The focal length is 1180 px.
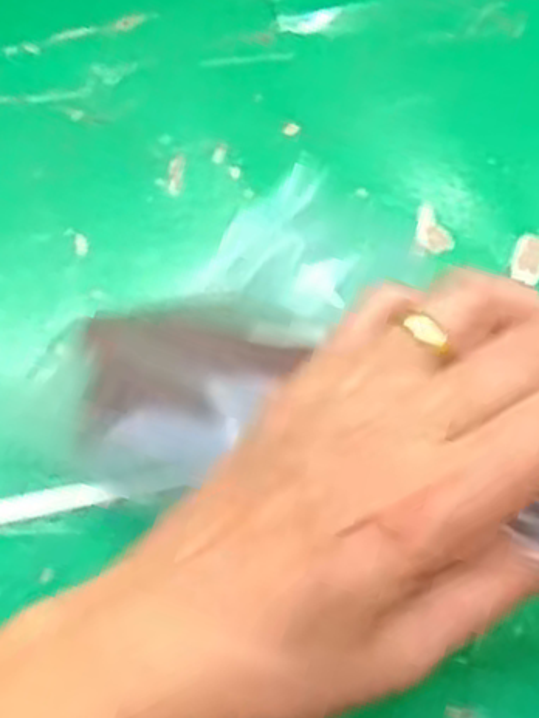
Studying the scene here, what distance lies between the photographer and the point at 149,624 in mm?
289

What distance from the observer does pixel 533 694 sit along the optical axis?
44.1 cm

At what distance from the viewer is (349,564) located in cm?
26.9

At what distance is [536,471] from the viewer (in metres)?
0.26

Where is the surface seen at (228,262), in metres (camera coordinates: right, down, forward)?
(-0.017, -0.041, 0.504)

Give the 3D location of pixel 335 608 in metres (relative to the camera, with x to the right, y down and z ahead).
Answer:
(0.015, 0.057, 0.272)

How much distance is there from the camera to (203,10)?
1.993 feet

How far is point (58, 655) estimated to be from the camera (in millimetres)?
296

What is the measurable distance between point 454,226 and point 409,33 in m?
0.11

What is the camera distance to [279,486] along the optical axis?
0.29 metres

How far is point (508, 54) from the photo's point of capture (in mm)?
579

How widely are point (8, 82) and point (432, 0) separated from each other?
0.22 m

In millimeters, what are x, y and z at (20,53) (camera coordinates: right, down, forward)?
(-122, -152, 596)

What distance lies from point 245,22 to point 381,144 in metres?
0.10

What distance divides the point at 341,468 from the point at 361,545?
0.066 ft

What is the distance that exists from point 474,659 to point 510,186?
0.23 meters

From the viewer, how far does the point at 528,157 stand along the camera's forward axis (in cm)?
55.8

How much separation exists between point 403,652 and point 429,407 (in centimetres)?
6.3
